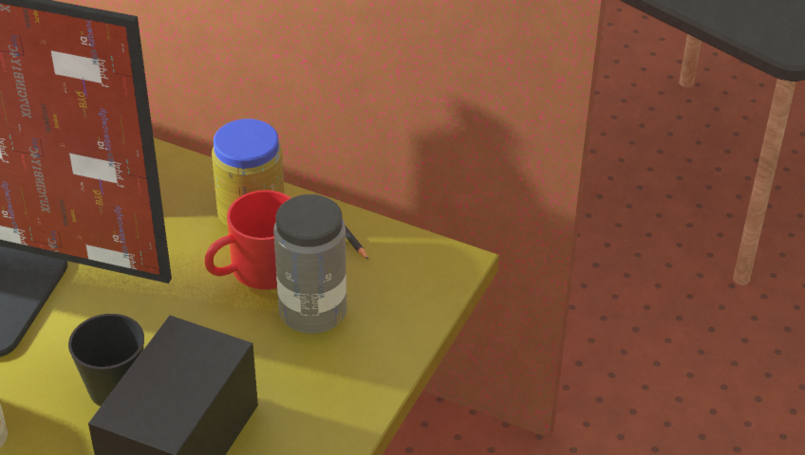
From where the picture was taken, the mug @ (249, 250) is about 5.6 feet away.
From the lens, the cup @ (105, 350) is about 5.3 feet away.
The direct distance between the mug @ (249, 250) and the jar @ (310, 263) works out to 0.4 feet.
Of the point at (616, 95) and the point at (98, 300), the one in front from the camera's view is the point at (98, 300).
